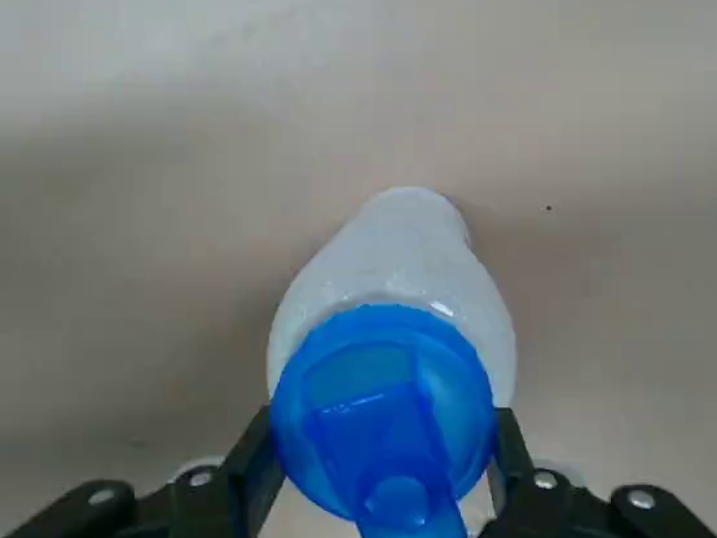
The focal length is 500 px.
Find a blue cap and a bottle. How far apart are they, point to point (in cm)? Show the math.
Blue cap: at (383, 411), depth ≈ 12.6 cm
Bottle: at (392, 342), depth ≈ 13.2 cm
Gap across the image ≈ 1.7 cm
Depth gap = 13.2 − 12.6 = 0.6 cm
Straight-line distance = √(gap across the image² + depth gap²) = √(1.7² + 0.6²) = 1.8 cm
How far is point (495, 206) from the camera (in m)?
0.37
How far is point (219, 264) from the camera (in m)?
0.39
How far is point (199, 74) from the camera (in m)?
0.36
